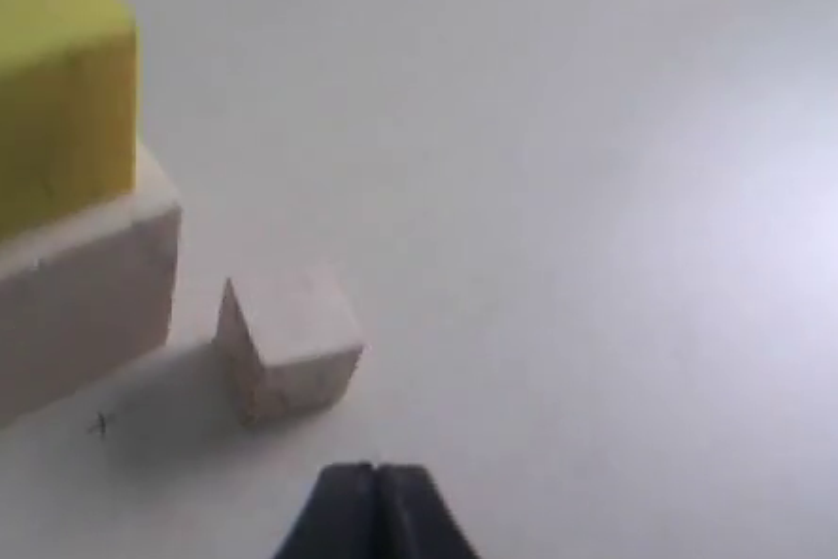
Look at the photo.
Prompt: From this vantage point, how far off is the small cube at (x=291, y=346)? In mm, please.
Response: 322 mm

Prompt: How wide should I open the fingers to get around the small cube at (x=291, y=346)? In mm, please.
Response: 52 mm

